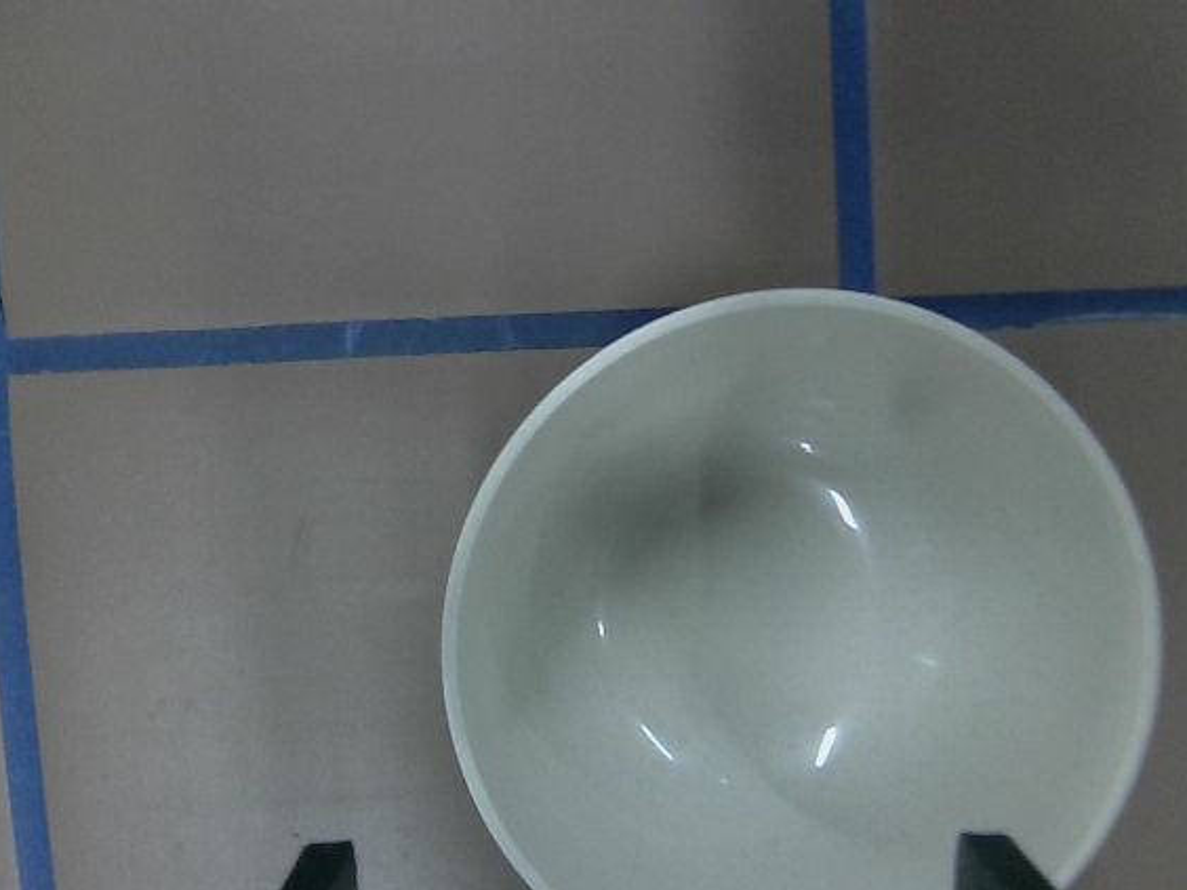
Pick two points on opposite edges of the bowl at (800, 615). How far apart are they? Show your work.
Actual size ≈ 15.3 cm
Edge pixels: (507, 859), (1085, 429)
Apparent size = √((1085 − 507)² + (859 − 429)²) = 720 px
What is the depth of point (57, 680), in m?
0.270
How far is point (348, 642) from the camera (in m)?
0.271
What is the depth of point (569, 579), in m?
0.262
